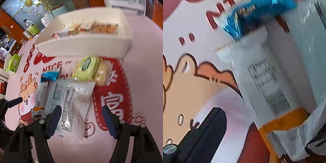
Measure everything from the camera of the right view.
[INFO] farther object (pixel (197, 27) | pixel (257, 124)): Pixel (197, 27).
[INFO] distance from pixel (257, 124) to pixel (325, 66): 7.2 cm.
[INFO] nearer to lens (pixel (274, 34) / pixel (325, 66)): Pixel (325, 66).
[INFO] direct distance pixel (247, 131)–pixel (271, 123): 3.4 cm.
[INFO] camera range to pixel (266, 24): 18.8 cm.
